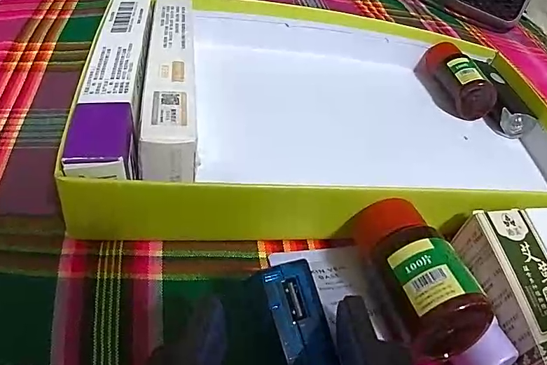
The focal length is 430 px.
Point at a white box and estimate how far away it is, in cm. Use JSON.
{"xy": [167, 132], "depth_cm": 15.1}
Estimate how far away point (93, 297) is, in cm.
14.2
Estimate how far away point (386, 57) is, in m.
0.291
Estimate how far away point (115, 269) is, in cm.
15.2
